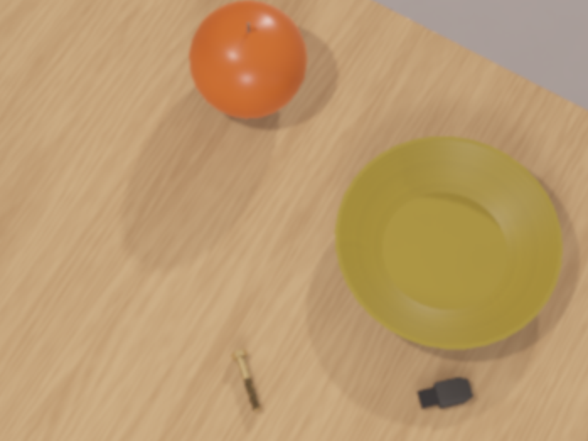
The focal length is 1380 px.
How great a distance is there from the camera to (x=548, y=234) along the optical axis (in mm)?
929

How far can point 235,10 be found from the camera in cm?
92.9

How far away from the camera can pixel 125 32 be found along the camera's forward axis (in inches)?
39.44

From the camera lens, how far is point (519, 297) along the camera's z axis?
91.8 cm

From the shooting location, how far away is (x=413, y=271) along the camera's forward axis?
93.3cm

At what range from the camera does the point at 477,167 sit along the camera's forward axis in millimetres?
952

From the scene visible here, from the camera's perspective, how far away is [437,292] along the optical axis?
0.928 meters

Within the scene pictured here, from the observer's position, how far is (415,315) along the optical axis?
91.5 centimetres
